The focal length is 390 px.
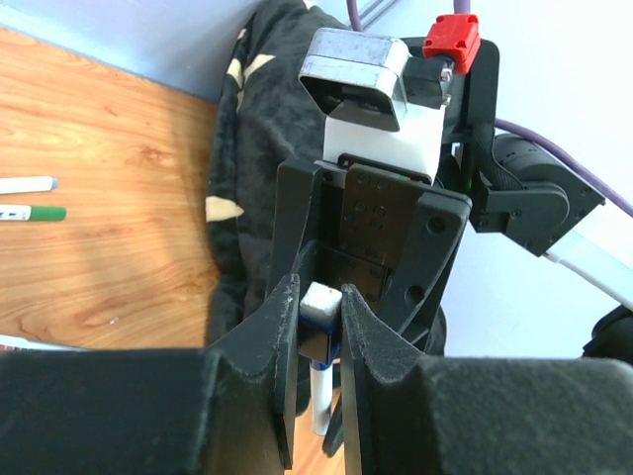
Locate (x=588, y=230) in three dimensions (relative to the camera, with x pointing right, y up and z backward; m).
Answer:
(0.179, 0.007, -0.256)

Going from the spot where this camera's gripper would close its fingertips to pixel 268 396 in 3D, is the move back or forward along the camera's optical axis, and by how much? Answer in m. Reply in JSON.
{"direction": "back", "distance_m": 0.082}

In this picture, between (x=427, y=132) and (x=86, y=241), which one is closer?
(x=427, y=132)

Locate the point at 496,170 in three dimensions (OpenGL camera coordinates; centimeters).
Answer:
(10.9, 4.4, -24.2)

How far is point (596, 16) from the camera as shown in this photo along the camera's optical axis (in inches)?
25.95

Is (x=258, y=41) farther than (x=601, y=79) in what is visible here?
No

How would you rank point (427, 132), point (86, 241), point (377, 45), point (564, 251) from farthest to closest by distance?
point (86, 241) > point (564, 251) > point (427, 132) > point (377, 45)

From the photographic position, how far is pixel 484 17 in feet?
2.39

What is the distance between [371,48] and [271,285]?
0.12 metres

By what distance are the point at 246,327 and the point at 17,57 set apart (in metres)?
0.49

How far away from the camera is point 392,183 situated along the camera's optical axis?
0.18m

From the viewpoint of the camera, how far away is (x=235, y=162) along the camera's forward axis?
543 millimetres

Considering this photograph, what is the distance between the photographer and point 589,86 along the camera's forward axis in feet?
2.21

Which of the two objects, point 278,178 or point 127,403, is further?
point 278,178

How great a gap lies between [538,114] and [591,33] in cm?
15.1

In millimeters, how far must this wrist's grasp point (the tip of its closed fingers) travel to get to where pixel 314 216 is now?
53

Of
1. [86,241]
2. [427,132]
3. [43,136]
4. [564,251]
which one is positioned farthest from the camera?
[43,136]

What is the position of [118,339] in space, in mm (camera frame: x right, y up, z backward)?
(-178, -86, -333)

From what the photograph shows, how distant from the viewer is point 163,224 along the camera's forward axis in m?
0.46

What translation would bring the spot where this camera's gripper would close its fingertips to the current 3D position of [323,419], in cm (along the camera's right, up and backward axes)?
(0.1, -6.0, -2.0)

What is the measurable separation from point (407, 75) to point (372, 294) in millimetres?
111

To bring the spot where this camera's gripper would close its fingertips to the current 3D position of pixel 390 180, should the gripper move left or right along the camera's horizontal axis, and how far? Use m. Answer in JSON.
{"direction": "right", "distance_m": 0.032}

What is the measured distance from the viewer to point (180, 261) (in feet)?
1.46

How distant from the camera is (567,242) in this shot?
0.868 ft

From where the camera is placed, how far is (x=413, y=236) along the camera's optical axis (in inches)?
6.65

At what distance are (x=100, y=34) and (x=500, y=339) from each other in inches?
33.83

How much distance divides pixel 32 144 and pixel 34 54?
14.2cm
